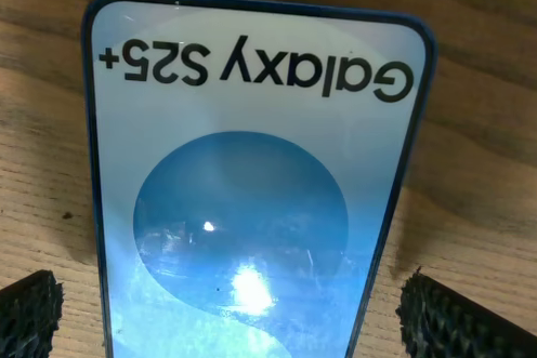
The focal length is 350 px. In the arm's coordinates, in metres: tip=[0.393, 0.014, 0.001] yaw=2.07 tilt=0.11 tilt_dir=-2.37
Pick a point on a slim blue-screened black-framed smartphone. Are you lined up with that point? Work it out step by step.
Slim blue-screened black-framed smartphone: pixel (252, 190)
Where the gripper would land: (229, 286)
Gap right in the picture ~ 0.006 m
Gap up in the picture ~ 0.029 m
Picture right, in the arm's axes = (cos(yaw), sin(yaw)) = (cos(2.07), sin(2.07)) = (-0.479, 0.878)
Picture up, in the arm's axes = (-sin(yaw), cos(yaw)) = (-0.878, -0.479)
Move = gap right * picture right + gap up * picture up = 0.006 * (-0.479, 0.878) + 0.029 * (-0.878, -0.479) = (-0.028, -0.009) m
Goal = tip + move = (0.393, 0.014) + (-0.028, -0.009) = (0.365, 0.005) m
Length of the move = sqrt((-0.028)**2 + (-0.009)**2) = 0.029 m
Lined up (within 0.02 m)? 0.029 >= 0.02, so no
